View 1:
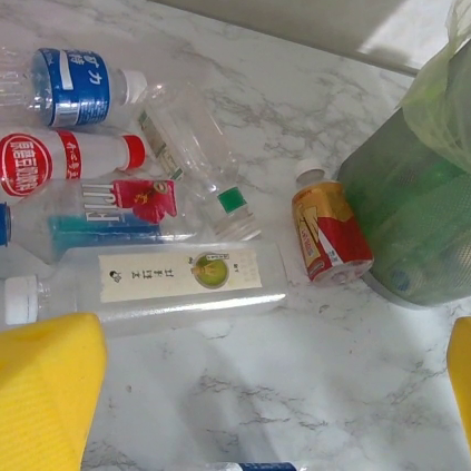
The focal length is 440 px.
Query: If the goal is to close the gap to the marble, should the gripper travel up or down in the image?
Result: down
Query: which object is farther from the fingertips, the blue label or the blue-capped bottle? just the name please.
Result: the blue label
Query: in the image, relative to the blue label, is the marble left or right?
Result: right
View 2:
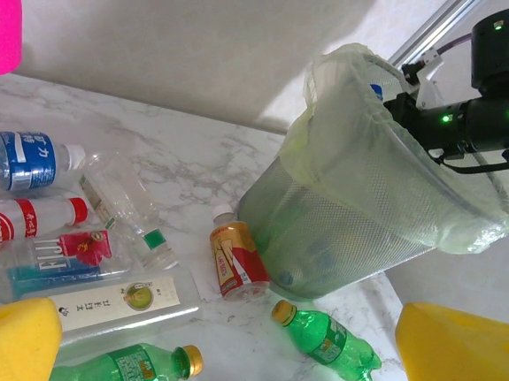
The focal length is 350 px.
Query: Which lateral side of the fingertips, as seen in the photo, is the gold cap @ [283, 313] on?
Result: right
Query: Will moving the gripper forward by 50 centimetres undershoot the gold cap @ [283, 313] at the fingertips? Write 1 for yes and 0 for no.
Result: 0
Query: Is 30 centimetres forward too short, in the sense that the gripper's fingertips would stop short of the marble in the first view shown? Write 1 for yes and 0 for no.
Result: 0
